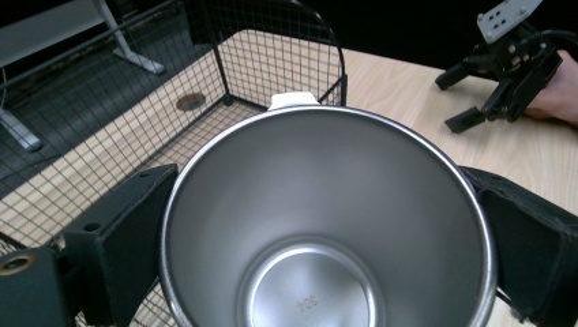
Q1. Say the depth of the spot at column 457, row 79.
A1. about 43.0 centimetres

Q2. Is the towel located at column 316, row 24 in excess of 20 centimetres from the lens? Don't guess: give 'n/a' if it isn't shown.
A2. n/a

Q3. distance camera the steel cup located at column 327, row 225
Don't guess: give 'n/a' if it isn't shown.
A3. about 11.0 centimetres

